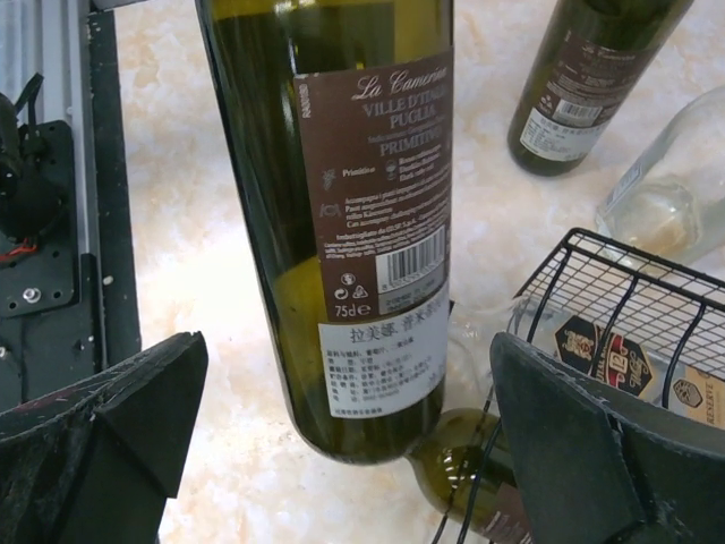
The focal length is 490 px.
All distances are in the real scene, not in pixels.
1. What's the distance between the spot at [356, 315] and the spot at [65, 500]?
around 0.097 metres
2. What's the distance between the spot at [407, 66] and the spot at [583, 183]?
around 0.379 metres
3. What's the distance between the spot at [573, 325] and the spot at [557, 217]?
around 0.142 metres
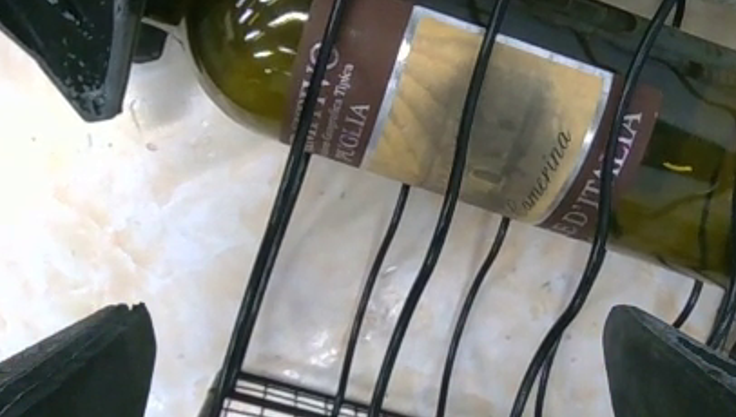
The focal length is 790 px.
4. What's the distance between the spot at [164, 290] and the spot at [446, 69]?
around 0.162 metres
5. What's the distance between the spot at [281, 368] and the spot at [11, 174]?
around 0.132 metres
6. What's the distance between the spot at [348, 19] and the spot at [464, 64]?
around 0.035 metres
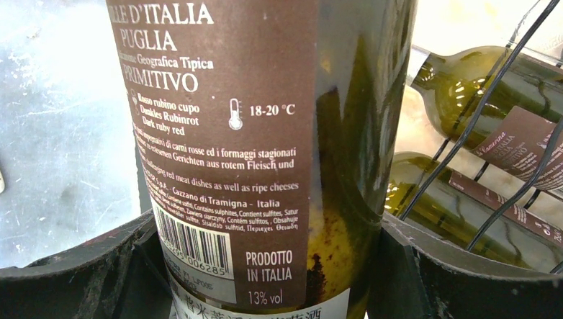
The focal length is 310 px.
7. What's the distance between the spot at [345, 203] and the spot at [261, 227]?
around 0.020 metres
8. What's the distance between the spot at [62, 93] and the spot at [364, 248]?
around 0.516 metres
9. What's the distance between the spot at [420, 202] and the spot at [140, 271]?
around 0.193 metres
